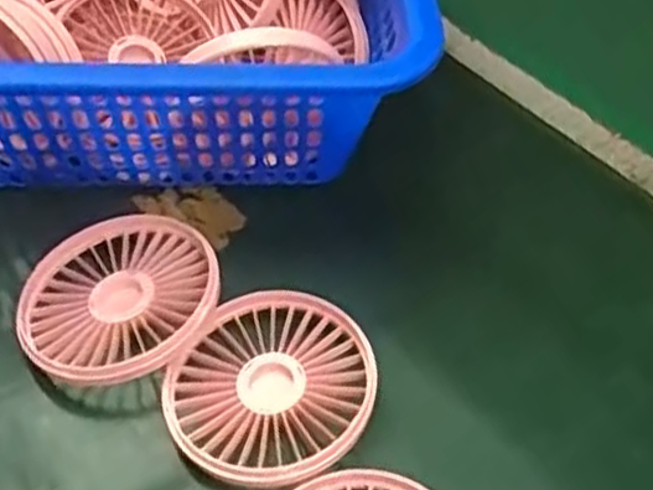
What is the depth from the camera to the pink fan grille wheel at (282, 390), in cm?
36.9
